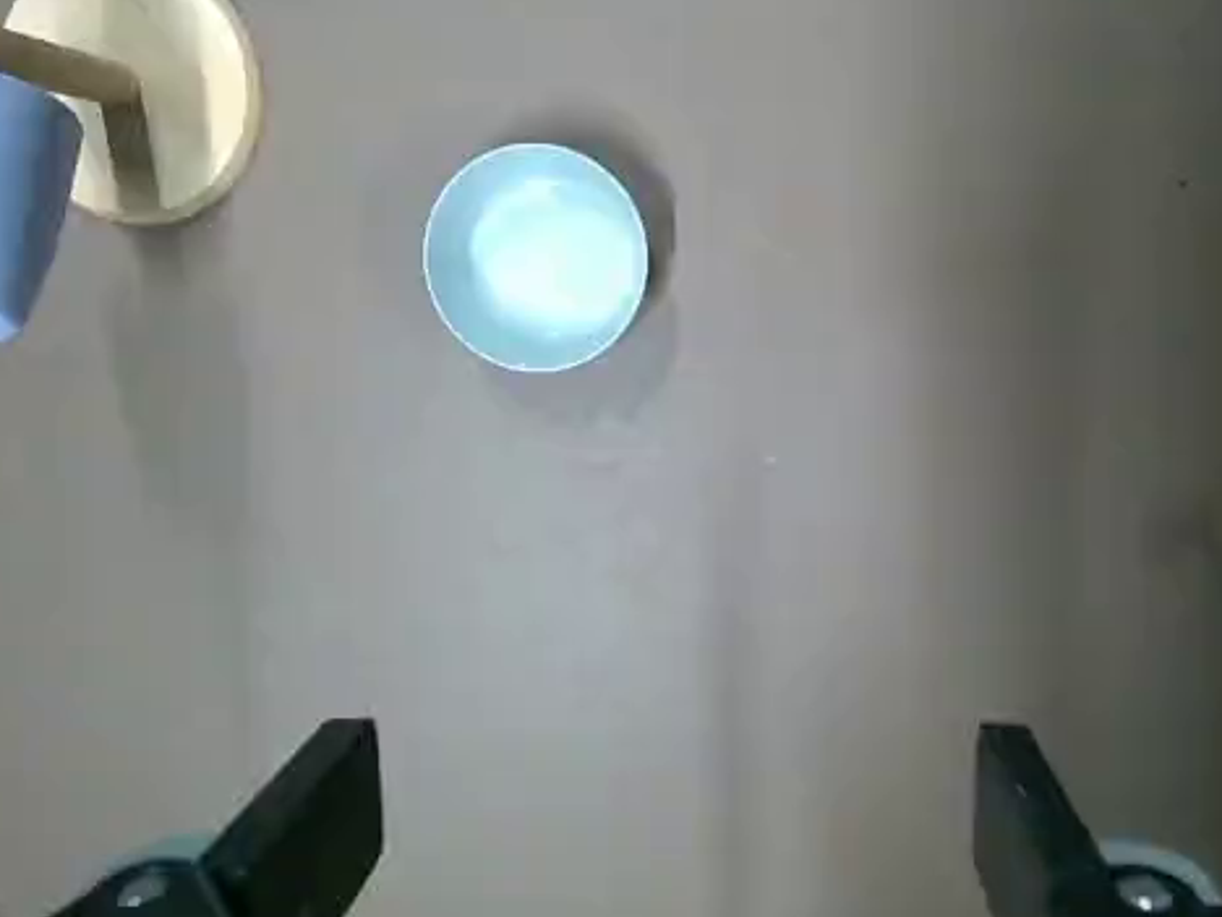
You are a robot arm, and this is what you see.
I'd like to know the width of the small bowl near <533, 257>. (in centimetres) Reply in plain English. 12.1 cm wide.
